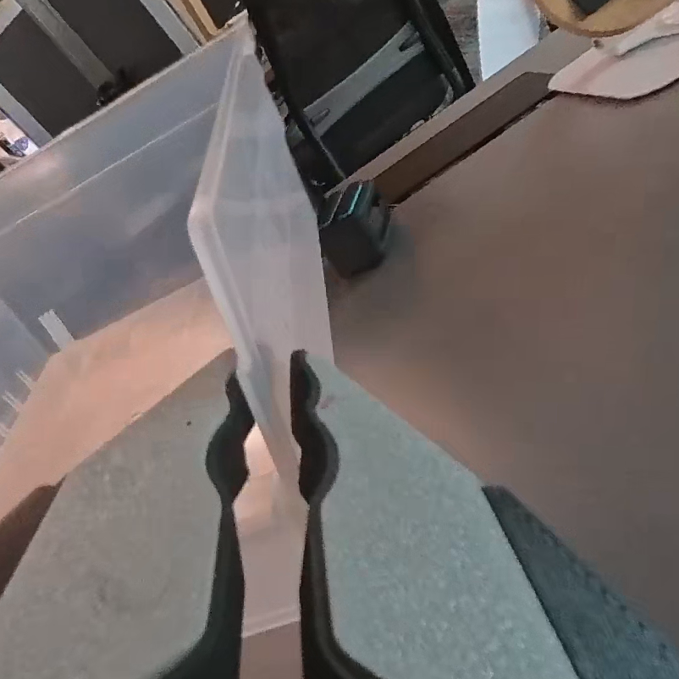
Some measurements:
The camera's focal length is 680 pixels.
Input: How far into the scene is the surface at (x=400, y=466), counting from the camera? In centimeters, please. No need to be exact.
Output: 10 centimeters
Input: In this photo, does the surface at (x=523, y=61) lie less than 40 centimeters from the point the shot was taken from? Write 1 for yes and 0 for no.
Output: 0
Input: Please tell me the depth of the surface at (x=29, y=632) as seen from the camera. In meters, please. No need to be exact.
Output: 0.07 meters
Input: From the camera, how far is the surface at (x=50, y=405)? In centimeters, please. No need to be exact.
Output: 32 centimeters
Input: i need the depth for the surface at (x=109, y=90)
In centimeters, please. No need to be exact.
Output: 85 centimeters
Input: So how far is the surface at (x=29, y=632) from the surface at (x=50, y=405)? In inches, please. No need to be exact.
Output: 11 inches
